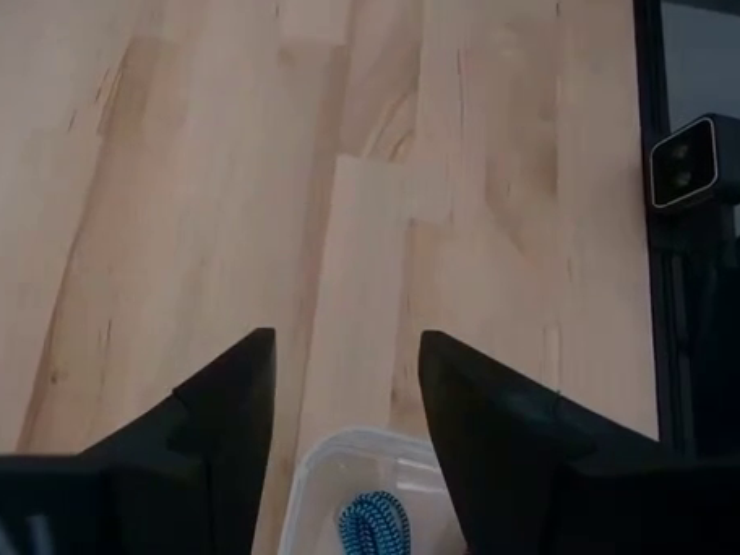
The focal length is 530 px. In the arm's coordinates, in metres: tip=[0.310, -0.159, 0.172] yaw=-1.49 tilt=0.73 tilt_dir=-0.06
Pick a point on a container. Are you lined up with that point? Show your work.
Container: at (312, 474)
Where the gripper would land if lowered straight down: (288, 427)
Gap right in the image ≈ 0.012 m
Gap up in the image ≈ -0.023 m
Image right, in the arm's axes = (cos(yaw), sin(yaw)) = (cos(-1.49), sin(-1.49)) = (0.081, -0.997)
Image up, in the arm's axes = (-sin(yaw), cos(yaw)) = (0.997, 0.081)
Move = gap right · image right + gap up · image up = 0.012 · (0.081, -0.997) + (-0.023) · (0.997, 0.081) = (-0.022, -0.014) m
Goal = tip + move = (0.310, -0.159) + (-0.022, -0.014) = (0.288, -0.173) m
Distance to move = √((-0.022)² + (-0.014)²) = 0.026 m
Lined up (within 0.02 m)? 0.026 ≥ 0.02, so no
